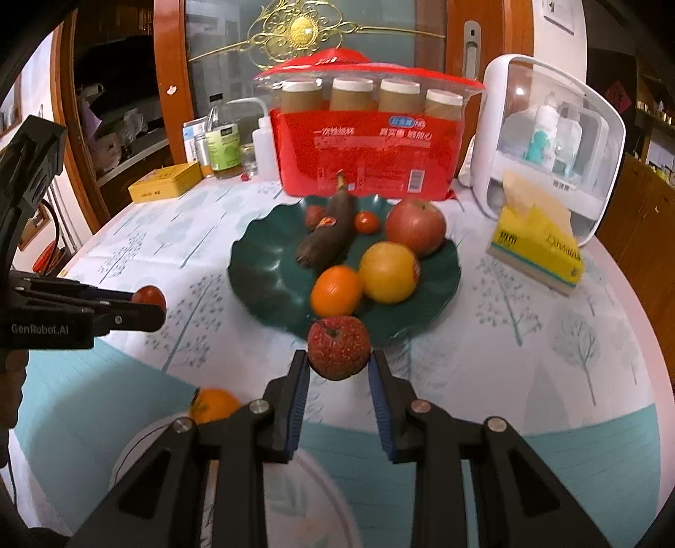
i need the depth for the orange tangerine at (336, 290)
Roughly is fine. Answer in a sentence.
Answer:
The distance from the camera to the orange tangerine at (336, 290) is 8 in.
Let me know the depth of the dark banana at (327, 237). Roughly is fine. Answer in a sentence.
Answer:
Measured from the camera, the dark banana at (327, 237) is 10 in away.
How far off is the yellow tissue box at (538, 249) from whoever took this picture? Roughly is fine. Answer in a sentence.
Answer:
The yellow tissue box at (538, 249) appears at a camera distance of 9 in.
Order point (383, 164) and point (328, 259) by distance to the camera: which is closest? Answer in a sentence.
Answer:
Between point (328, 259) and point (383, 164), the nearer to the camera turns out to be point (328, 259).
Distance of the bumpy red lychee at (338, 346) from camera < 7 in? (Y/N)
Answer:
Y
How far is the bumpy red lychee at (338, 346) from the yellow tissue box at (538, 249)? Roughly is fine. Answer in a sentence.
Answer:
The estimated distance from the yellow tissue box at (538, 249) to the bumpy red lychee at (338, 346) is 11 in.
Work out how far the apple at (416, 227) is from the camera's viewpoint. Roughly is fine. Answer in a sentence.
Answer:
Looking through the camera, the apple at (416, 227) is about 10 in away.
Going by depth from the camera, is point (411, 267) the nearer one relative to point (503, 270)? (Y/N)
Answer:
Y
